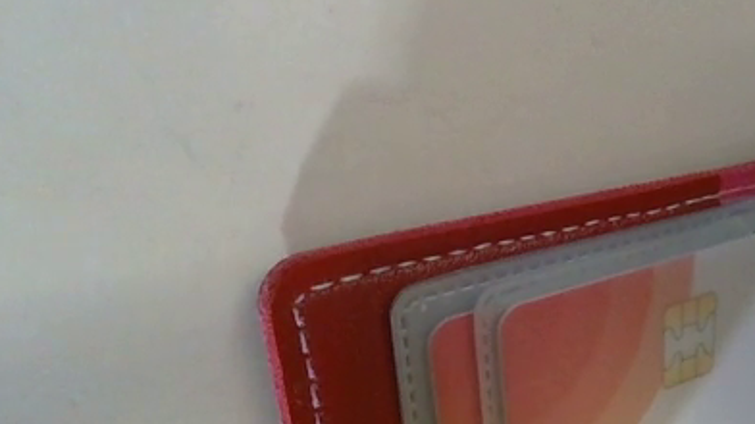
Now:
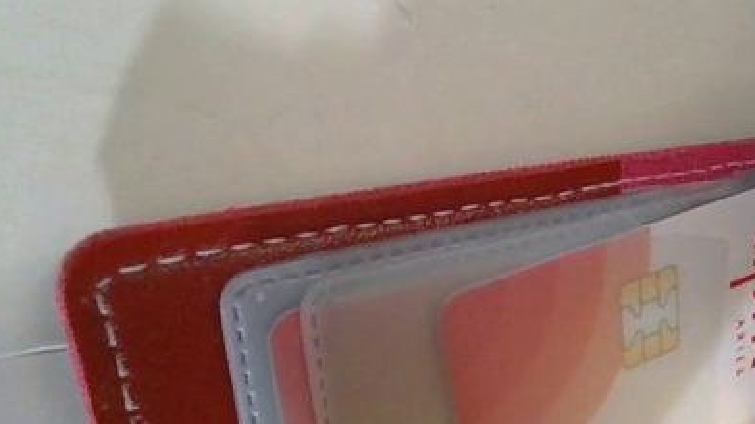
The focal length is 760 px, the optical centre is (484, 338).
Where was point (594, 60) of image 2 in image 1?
[731, 96]
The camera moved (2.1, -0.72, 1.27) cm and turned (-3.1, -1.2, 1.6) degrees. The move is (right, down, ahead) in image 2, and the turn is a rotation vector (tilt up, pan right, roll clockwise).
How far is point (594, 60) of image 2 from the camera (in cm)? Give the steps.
Match in image 1: (731, 96)
Lens distortion: small
Corrected for the turn = (731, 96) rotated by (3.1, 1.2, -1.6) degrees = (746, 41)
Disparity in x = 746 - 594 = 152 px
Pixels from centre = 746 - 484 = 262 px
Depth = (focal length * move right - pixels from centre * move ahead) / disparity = (760 * 2.1 - 262 * 1.27) / 152 = (1596 - 332.74) / 152 = 1263.26 / 152 = 8.3 cm
